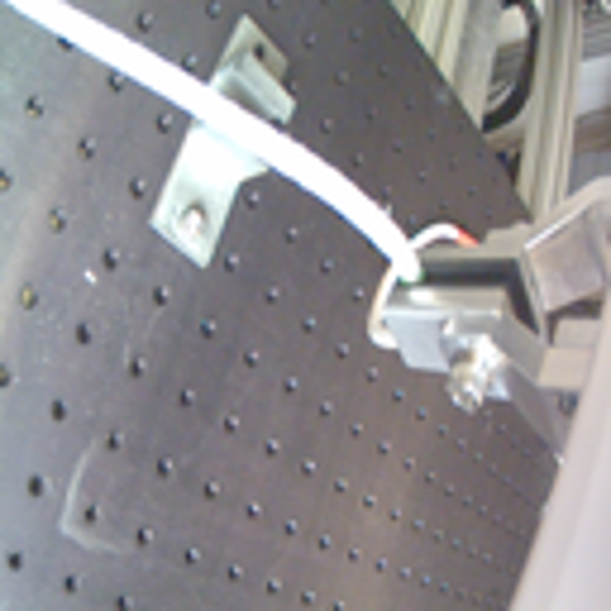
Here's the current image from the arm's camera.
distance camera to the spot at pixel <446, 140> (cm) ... 32.3
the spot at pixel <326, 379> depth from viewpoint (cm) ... 26.2
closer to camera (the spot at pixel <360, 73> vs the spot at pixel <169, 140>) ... spot at pixel <169, 140>
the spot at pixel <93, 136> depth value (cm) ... 18.7
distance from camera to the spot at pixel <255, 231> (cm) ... 23.5
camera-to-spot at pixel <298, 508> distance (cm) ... 25.2
